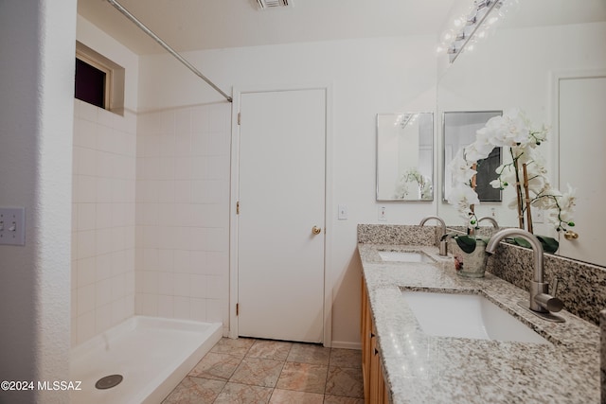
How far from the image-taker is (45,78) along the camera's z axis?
33.2 inches

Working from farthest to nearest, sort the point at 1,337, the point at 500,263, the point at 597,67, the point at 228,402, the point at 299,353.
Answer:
the point at 299,353
the point at 228,402
the point at 500,263
the point at 1,337
the point at 597,67

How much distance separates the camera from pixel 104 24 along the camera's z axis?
6.31ft

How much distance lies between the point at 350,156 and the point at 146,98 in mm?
1866

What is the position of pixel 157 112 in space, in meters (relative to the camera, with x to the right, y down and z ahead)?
(-1.27, -0.79, 2.27)

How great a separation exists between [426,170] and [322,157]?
0.78m

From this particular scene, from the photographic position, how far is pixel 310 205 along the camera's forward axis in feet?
6.74

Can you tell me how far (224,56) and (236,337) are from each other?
2.34m

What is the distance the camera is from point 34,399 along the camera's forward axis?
32.7 inches

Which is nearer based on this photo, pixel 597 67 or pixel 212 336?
pixel 597 67

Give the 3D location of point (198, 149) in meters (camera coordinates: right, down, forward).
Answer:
(-0.88, -0.45, 2.19)

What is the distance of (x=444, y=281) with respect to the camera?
3.51ft

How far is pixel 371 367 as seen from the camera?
1.05 meters

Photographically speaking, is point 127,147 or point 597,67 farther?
point 127,147

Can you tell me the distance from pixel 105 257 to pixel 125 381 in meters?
0.93

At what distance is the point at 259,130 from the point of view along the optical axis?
2.11 meters

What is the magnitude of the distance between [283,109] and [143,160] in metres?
1.32

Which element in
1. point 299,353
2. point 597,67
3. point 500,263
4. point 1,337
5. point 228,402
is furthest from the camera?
point 299,353

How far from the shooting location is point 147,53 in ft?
7.48

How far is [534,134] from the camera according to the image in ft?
2.86

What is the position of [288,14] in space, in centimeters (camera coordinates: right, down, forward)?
(-10, -128, 177)

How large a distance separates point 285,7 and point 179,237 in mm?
1916

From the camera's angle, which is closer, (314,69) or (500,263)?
(500,263)
